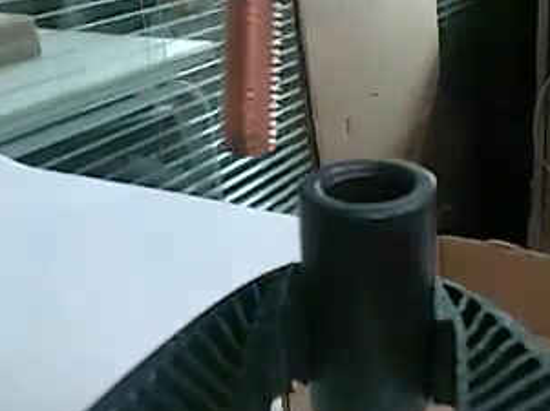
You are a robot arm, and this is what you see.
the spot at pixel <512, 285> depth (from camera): 17 in
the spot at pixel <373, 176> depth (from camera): 5 in
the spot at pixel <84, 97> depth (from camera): 39 in
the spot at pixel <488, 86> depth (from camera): 70 in
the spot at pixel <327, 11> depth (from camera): 49 in
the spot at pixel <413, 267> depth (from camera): 5 in
